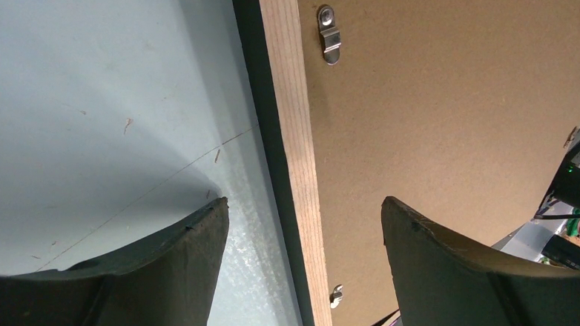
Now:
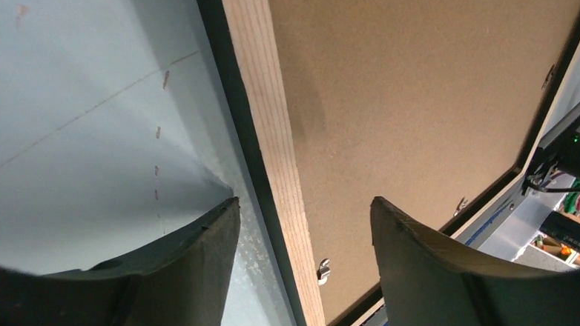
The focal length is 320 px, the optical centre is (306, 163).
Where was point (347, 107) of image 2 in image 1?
[360, 158]
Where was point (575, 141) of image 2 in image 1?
[570, 171]
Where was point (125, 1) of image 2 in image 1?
[201, 98]
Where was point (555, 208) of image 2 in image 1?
[557, 232]
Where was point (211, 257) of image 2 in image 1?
on the gripper
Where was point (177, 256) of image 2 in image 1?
on the gripper
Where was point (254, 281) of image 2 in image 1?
[275, 305]
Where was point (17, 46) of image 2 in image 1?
[128, 136]
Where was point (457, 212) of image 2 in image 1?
hidden
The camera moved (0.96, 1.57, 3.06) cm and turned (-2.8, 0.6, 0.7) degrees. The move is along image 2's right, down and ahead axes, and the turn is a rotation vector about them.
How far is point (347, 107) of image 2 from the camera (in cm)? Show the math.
Same point in image 1: (360, 158)
Lens distortion: small
Corrected for the turn = (360, 158) rotated by (2.8, -0.6, -0.7) degrees = (357, 142)
Shift in y = 142 - 107 = 35 px
Pixels from centre = 142 - 163 = -21 px
Depth = (focal length * move down - pixels from centre * move ahead) / shift = (320 * 1.57 - (-21) * 3.06) / 35 = (502.4 - (-64.26)) / 35 = 566.66 / 35 = 16.2 cm
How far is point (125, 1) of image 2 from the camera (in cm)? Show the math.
Same point in image 1: (201, 98)
Lens distortion: small
Corrected for the turn = (201, 98) rotated by (2.8, -0.6, -0.7) degrees = (195, 83)
Shift in y = 83 - 1 = 82 px
Pixels from centre = 83 - 163 = -80 px
Depth = (focal length * move down - pixels from centre * move ahead) / shift = (320 * 1.57 - (-80) * 3.06) / 82 = (502.4 - (-244.8)) / 82 = 747.2 / 82 = 9.1 cm
